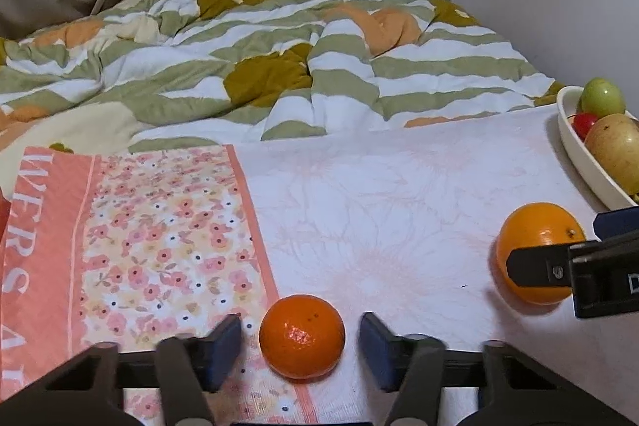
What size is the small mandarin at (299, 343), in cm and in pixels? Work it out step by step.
True size ≈ 3.8 cm
Opposite edges: (288, 380), (315, 296)
Size in the image = √((315 − 288)² + (380 − 296)²) = 88 px
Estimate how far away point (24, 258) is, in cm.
18.4
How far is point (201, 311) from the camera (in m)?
0.178
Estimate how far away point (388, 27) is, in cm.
72.4
